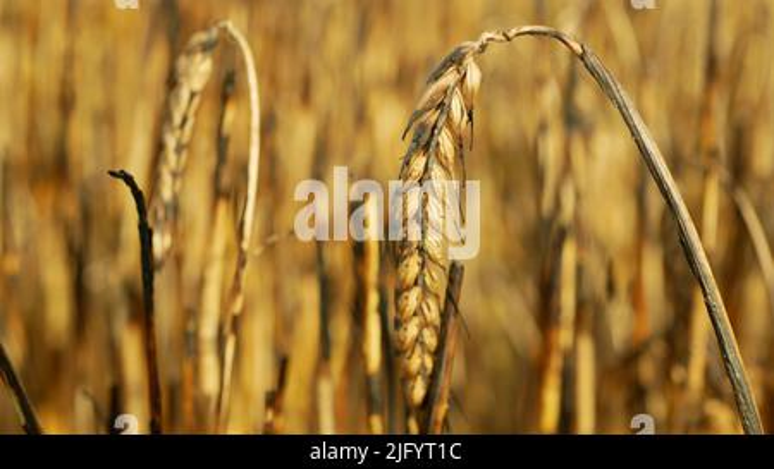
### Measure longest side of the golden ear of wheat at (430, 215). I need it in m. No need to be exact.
0.09 m end to end.

